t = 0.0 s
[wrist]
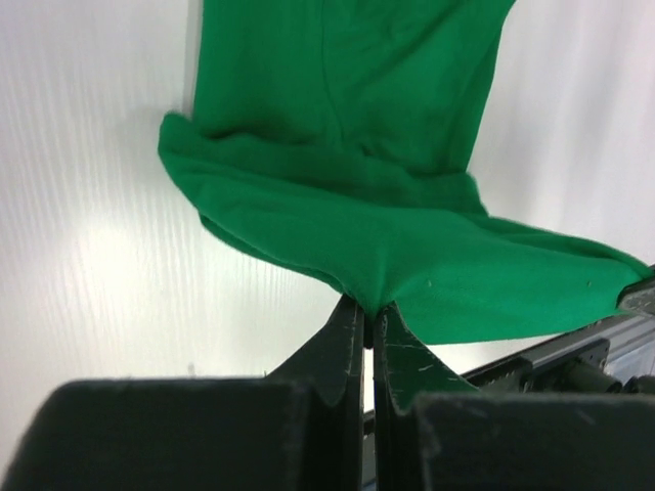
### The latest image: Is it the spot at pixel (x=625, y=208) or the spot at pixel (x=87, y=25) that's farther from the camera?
Probably the spot at pixel (x=625, y=208).

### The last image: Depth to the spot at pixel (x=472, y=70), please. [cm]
33.1 cm or so.

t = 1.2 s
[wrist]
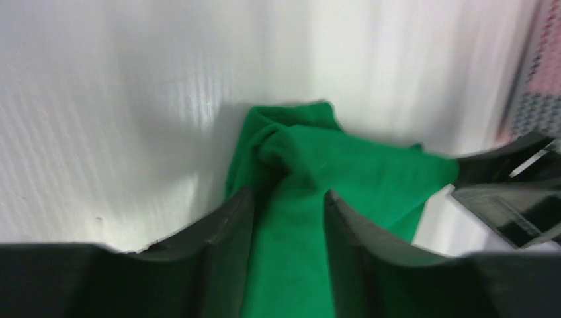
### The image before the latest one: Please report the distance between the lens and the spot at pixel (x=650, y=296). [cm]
Maybe 24.2 cm.

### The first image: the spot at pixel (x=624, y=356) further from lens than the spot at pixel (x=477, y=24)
yes

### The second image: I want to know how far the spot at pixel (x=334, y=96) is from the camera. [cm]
Somewhere near 20.3 cm.

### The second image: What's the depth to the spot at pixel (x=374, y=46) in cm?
21.3 cm from the camera.

